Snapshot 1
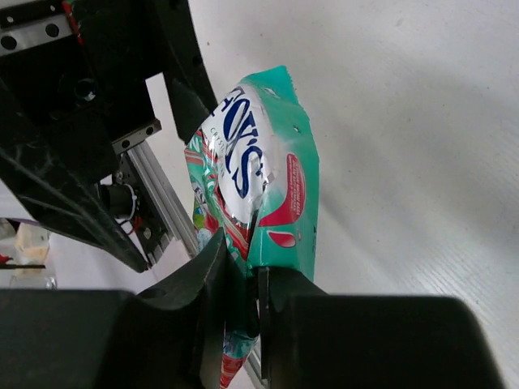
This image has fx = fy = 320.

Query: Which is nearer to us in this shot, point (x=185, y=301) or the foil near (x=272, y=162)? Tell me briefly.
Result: Point (x=185, y=301) is closer to the camera.
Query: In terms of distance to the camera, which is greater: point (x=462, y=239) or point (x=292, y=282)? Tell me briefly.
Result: Point (x=462, y=239) is the farther one.
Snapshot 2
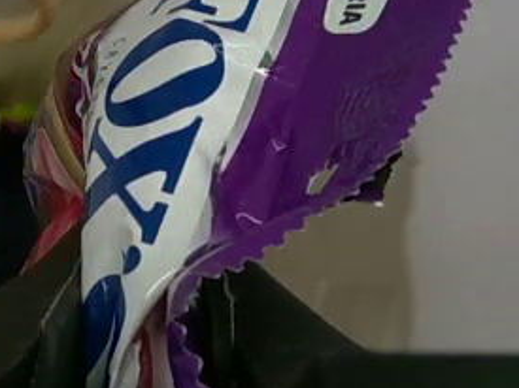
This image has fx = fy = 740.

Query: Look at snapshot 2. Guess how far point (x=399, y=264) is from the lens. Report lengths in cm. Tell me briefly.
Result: It's 52.7 centimetres away.
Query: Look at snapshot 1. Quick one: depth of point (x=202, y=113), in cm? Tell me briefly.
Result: Somewhere near 18.9 centimetres.
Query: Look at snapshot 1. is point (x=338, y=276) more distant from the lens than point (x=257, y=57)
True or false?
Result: false
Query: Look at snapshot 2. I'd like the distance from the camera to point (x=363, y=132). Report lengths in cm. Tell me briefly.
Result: It's 8.9 centimetres away.
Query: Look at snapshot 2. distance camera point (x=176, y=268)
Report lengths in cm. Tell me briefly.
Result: That's 8.6 centimetres.
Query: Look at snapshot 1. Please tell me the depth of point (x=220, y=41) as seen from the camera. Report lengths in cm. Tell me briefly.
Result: 44.2 centimetres.
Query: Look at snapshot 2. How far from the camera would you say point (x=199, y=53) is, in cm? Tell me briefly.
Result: About 9.7 centimetres.
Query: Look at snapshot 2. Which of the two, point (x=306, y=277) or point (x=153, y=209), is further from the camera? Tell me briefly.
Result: That would be point (x=306, y=277).
